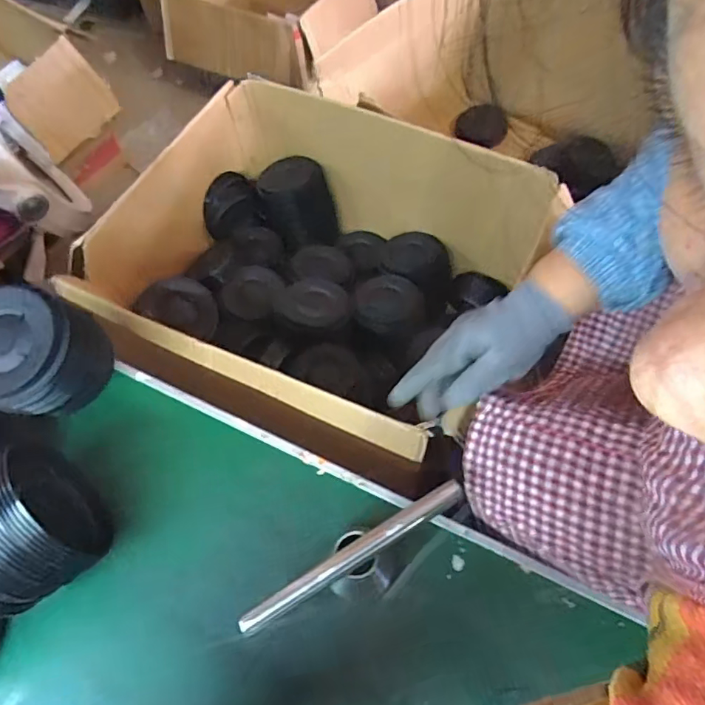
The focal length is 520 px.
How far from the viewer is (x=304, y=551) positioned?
48.4cm

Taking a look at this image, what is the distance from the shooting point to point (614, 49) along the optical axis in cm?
125.8

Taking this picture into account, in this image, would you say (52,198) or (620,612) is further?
(52,198)

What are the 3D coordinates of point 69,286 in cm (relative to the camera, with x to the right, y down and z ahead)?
(-38.7, -9.1, 71.0)

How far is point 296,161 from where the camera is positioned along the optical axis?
102.3cm

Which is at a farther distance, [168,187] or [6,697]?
[168,187]

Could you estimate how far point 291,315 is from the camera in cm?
85.4

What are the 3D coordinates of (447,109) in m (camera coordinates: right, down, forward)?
(0.238, -0.611, 1.300)

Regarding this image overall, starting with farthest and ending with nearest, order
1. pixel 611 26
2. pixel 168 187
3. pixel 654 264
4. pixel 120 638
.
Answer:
pixel 611 26 > pixel 168 187 > pixel 120 638 > pixel 654 264

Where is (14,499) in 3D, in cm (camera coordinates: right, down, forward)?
(-27.1, 11.8, 41.6)

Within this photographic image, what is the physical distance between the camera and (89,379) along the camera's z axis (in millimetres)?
565

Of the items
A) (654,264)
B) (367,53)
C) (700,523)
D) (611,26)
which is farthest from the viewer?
(611,26)

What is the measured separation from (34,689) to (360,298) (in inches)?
25.79

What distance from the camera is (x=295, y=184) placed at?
3.361 feet

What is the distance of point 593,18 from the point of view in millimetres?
1199

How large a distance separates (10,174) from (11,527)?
0.82 meters

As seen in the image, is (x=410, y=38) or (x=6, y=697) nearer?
(x=6, y=697)

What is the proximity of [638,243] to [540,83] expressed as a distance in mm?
1138

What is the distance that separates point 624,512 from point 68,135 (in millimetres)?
1806

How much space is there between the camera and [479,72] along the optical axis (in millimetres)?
1252

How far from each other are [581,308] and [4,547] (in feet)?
1.65

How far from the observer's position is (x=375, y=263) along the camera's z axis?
0.96 meters

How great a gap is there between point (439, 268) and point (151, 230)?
51.4cm
